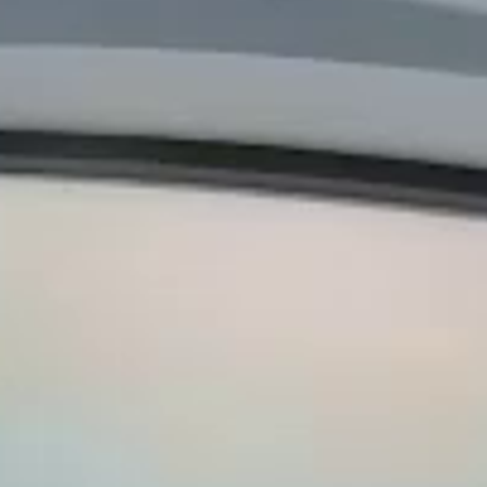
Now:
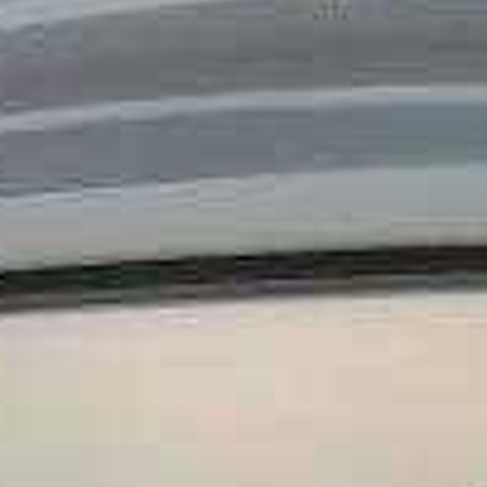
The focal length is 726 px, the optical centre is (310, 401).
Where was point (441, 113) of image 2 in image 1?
out of view
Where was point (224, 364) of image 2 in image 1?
[322, 265]
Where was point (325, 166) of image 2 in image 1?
[486, 75]
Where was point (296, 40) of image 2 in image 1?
out of view
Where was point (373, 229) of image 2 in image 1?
out of view
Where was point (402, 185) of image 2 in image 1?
out of view
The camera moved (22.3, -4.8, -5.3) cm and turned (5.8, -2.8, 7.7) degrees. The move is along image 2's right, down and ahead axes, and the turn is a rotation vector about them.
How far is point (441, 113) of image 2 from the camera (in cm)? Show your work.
Same point in image 1: out of view, so can't triangulate
Depth ≈ 108.7 cm
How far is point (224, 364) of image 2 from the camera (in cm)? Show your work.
Same point in image 1: (322, 265)
Lens distortion: small
Corrected for the turn = (322, 265) rotated by (-5.8, 2.8, -7.7) degrees = (344, 337)
Shift in x = 344 − 224 = 120 px
Pixels from centre = 344 − 310 = 34 px
Depth = (focal length × move right − pixels from centre × move ahead) ÷ shift = (726 × 22.3 − 34 × (-5.3)) ÷ 120 = (16189.8 − (-180.2)) ÷ 120 = 16370 ÷ 120 = 136.4 cm
